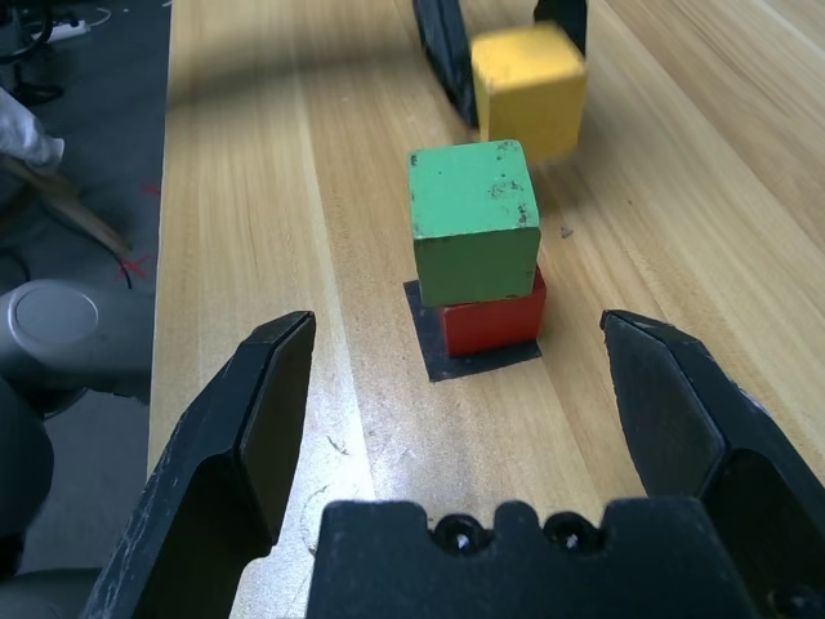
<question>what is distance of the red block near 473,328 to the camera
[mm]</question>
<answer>200</answer>
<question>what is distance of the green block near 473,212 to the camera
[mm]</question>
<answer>159</answer>
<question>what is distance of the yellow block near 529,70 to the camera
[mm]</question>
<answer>206</answer>
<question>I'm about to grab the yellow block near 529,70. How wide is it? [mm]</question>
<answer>45</answer>
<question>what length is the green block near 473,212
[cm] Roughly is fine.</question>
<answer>5</answer>
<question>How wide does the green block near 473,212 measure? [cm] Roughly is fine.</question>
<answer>4</answer>
